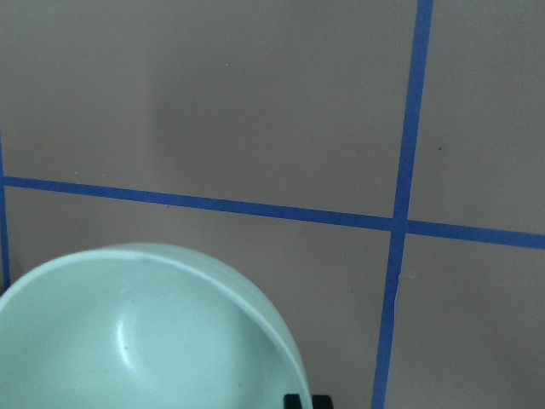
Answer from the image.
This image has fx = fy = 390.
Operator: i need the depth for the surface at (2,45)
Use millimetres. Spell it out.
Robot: three hundred seventy-seven millimetres
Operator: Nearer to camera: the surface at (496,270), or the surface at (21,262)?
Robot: the surface at (496,270)
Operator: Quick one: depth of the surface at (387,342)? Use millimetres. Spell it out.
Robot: three hundred four millimetres
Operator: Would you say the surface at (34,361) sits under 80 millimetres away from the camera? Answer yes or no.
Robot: no
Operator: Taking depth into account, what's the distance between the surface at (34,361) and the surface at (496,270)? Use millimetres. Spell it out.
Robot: two hundred seventy-nine millimetres
